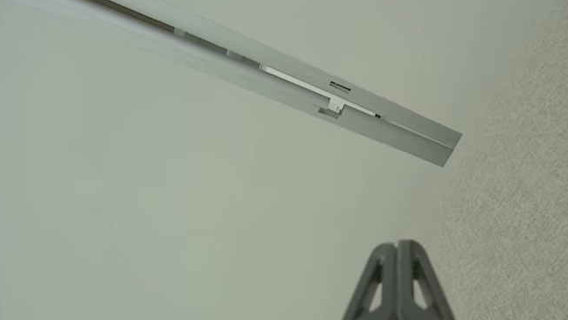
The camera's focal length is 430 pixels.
point <400, 34> range from camera:
68.3 centimetres
closest to lens, point <329, 24> or point <221, 204>:
point <329, 24>
point <424, 140> camera depth:
75.8 centimetres
point <65, 23> / point <400, 34> distance:
53.2 centimetres
point <59, 226> z distance from camera:
99.6 centimetres
